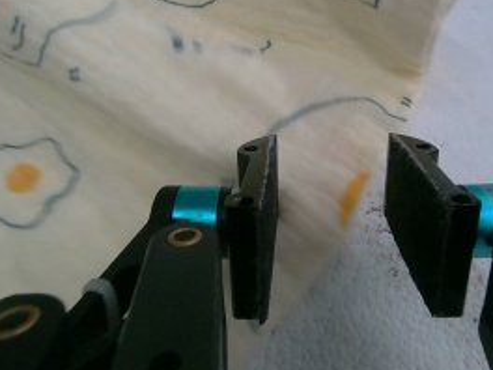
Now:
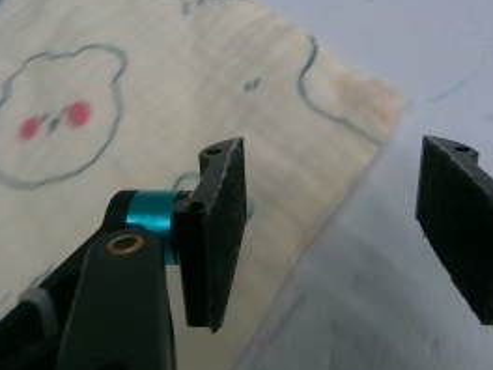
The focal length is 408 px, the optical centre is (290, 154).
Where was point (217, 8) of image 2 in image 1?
out of view
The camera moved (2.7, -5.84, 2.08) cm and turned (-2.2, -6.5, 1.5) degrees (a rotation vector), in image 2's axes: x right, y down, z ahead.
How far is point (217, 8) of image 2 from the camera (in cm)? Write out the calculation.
Same point in image 1: out of view, so can't triangulate
Depth by eye ≈ 16.3 cm
